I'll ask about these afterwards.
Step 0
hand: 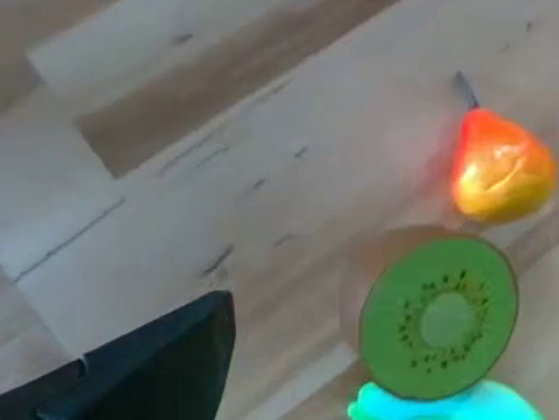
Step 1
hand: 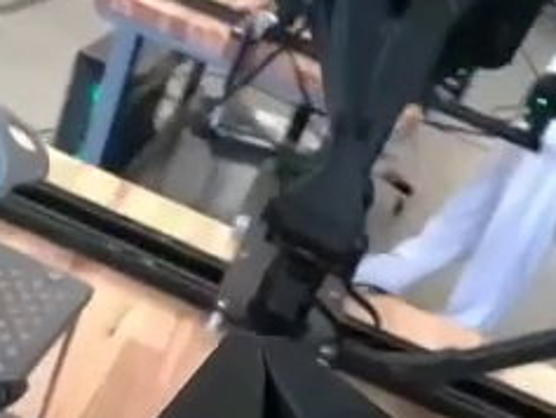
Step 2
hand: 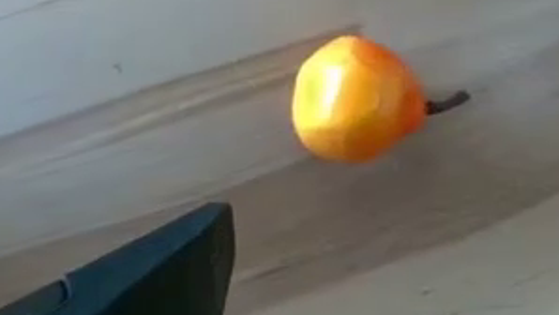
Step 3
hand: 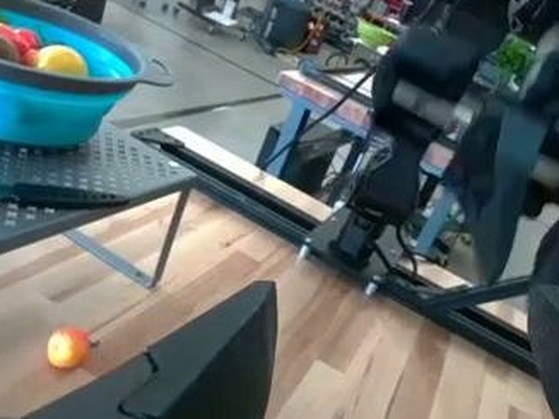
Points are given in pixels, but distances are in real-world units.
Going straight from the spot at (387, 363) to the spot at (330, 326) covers 8 cm.
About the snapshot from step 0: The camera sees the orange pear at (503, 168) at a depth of 15 cm.
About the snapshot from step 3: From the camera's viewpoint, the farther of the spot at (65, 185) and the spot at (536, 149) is the spot at (65, 185).
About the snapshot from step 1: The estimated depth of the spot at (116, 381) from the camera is 61 cm.
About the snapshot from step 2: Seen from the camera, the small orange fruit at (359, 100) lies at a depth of 15 cm.
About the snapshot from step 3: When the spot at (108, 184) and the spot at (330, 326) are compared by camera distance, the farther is the spot at (330, 326).
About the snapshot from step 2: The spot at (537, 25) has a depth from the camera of 17 cm.
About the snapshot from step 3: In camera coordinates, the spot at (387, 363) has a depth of 63 cm.
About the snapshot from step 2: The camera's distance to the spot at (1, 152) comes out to 17 cm.
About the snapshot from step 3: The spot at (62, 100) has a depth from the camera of 45 cm.
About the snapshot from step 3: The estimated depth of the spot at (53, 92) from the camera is 44 cm.
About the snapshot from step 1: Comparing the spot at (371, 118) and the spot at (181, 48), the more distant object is the spot at (181, 48).
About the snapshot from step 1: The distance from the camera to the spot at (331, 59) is 19 cm.
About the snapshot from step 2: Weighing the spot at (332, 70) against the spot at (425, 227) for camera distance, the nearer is the spot at (332, 70).
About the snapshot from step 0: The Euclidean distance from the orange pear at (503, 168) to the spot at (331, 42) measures 7 cm.
